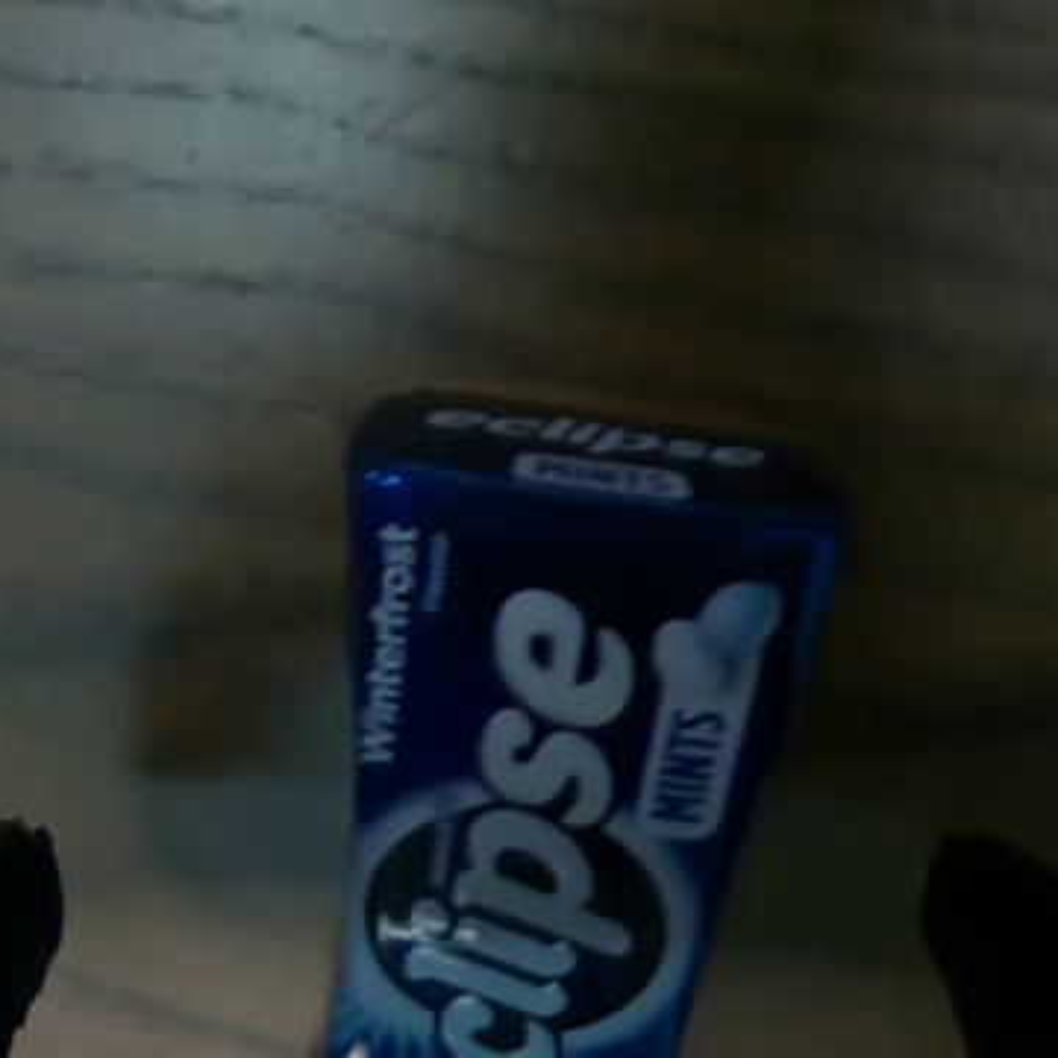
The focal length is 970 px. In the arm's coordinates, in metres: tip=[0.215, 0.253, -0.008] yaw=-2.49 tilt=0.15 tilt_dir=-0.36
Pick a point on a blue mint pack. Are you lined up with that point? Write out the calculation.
Blue mint pack: pixel (595, 559)
Going straight down, the gripper lands at: (503, 833)
Offset right in the image: about 0.007 m
Offset up in the image: about 0.037 m
Image right, in the arm's axes = (cos(yaw), sin(yaw)) = (cos(-2.49), sin(-2.49)) = (-0.795, -0.606)
Image up, in the arm's axes = (-sin(yaw), cos(yaw)) = (0.606, -0.795)
Move = offset right * image right + offset up * image up = 0.007 * (-0.795, -0.606) + 0.037 * (0.606, -0.795) = (0.017, -0.034) m
Target = tip + move = (0.215, 0.253) + (0.017, -0.034) = (0.232, 0.219) m
Length of the move = sqrt(0.017^2 + (-0.034)^2) = 0.038 m
Lined up (within 0.02 m)? 0.038 >= 0.02, so no
